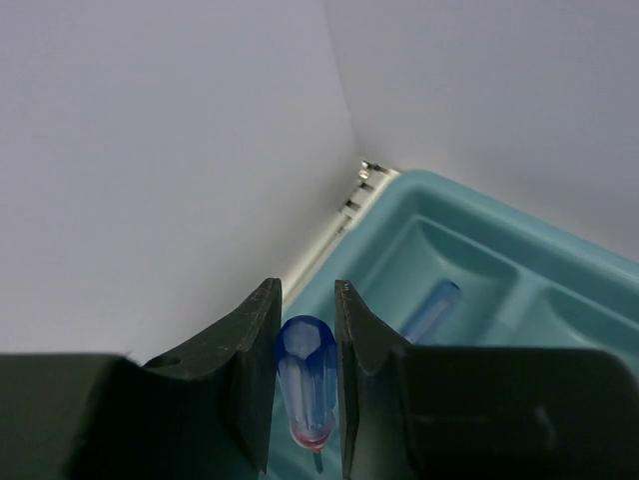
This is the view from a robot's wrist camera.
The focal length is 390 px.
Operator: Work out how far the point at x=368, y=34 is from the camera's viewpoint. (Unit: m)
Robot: 0.312 m
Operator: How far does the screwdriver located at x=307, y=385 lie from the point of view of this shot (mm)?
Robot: 123 mm
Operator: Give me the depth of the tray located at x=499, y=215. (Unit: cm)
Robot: 30.1 cm
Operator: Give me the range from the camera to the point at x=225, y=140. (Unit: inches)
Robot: 12.0 in
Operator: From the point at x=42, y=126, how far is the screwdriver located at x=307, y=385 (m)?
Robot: 0.200 m
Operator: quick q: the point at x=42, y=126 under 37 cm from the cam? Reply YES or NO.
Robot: YES
